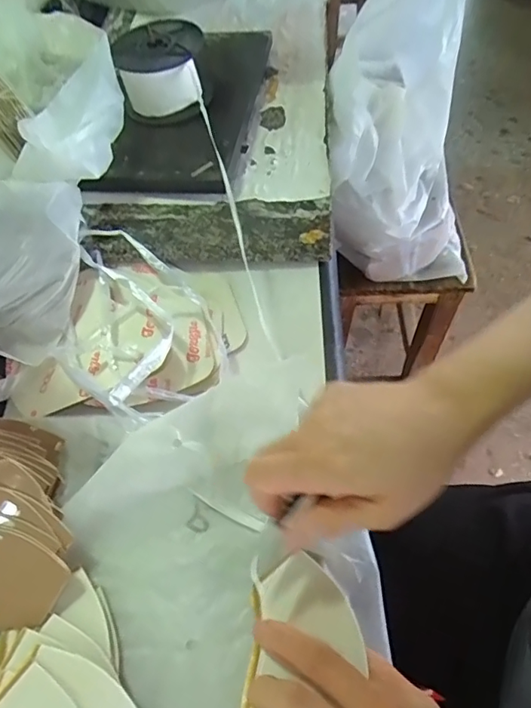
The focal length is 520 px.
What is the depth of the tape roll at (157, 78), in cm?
53.0
